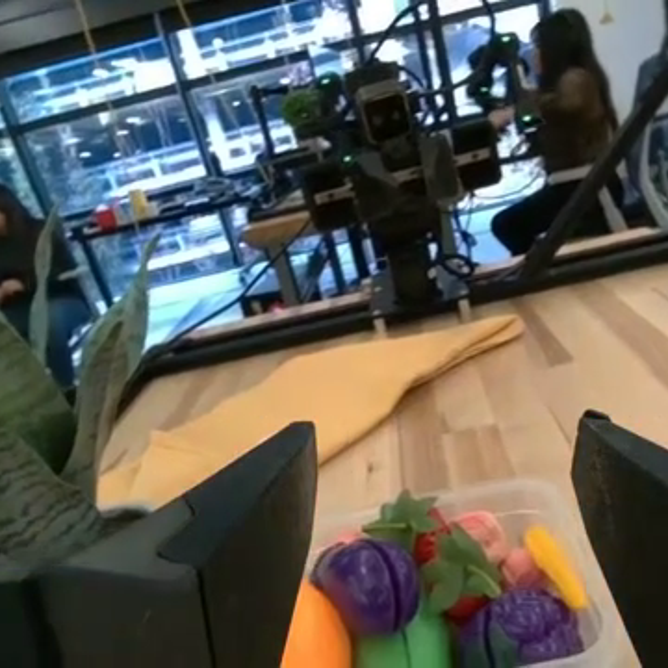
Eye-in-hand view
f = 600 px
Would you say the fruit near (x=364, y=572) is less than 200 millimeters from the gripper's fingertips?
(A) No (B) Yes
B
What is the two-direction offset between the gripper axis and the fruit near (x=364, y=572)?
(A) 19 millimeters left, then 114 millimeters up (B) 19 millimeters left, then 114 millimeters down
B
